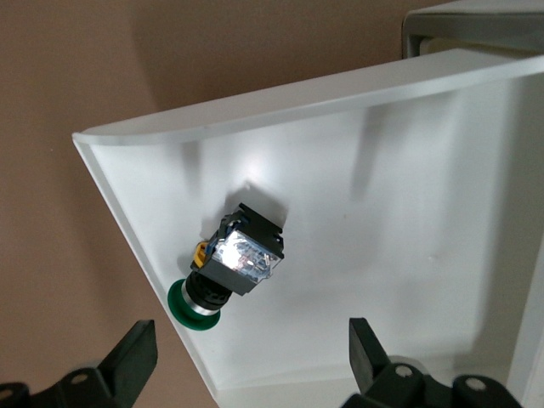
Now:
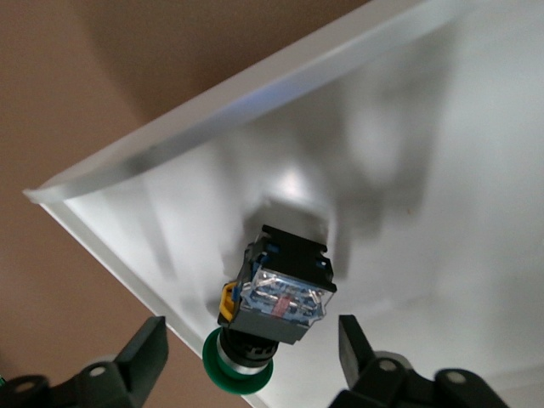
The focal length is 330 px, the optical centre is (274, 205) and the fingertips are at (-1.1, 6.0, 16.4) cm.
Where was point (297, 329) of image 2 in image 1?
[248, 283]
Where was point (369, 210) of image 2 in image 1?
[319, 209]
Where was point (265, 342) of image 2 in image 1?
[222, 290]
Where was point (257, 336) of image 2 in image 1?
[218, 283]
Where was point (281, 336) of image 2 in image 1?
[235, 286]
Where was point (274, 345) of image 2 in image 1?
[227, 294]
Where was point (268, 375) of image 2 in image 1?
[215, 320]
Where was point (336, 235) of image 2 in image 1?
[291, 222]
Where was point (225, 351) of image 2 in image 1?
[188, 291]
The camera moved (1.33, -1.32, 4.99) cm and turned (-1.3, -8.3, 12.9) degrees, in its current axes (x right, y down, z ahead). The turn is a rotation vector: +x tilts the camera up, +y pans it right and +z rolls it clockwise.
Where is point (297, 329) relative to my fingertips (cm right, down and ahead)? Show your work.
Same point in image 1: (248, 283)
Lens distortion: small
Without the rotation = (248, 283) rotated by (1.3, 8.3, -12.9) degrees = (313, 274)
Shift in y = 274 - 329 = -55 px
Pixels from centre = 274 - 205 = 69 px
Depth = (focal length * move down - pixels from centre * move ahead) / shift = (330 * (-1.32) - 69 * 4.99) / (-55) = (-435.6 - 344.31) / (-55) = -779.91 / (-55) = 14.2 cm
Right of the camera = (x - centre x) * depth / focal length = (297 - 274) * 14.2 / 330 = 1.0 cm
Down from the camera = (y - centre y) * depth / focal length = (329 - 205) * 14.2 / 330 = 5.3 cm
Offset = (right, down, depth) - fingertips = (1.0, 5.3, 14.2) - (-1.1, 6.0, 16.4) = (2.1, -0.7, -2.2) cm
Would closing now pinch that exact spot? maybe
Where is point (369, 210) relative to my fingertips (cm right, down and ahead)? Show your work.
Same point in image 1: (319, 209)
Lens distortion: small
Without the rotation = (319, 209) rotated by (1.3, 8.3, -12.9) degrees = (368, 186)
Shift in y = 186 - 210 = -24 px
Pixels from centre = 186 - 205 = -19 px
Depth = (focal length * move down - pixels from centre * move ahead) / shift = (330 * (-1.32) - (-19) * 4.99) / (-24) = (-435.6 - (-94.81)) / (-24) = -340.79 / (-24) = 14.2 cm
Right of the camera = (x - centre x) * depth / focal length = (369 - 274) * 14.2 / 330 = 4.1 cm
Down from the camera = (y - centre y) * depth / focal length = (210 - 205) * 14.2 / 330 = 0.2 cm
Offset = (right, down, depth) - fingertips = (4.1, 0.2, 14.2) - (-1.1, 6.0, 16.4) = (5.2, -5.8, -2.2) cm
Would closing now pinch that exact spot? no
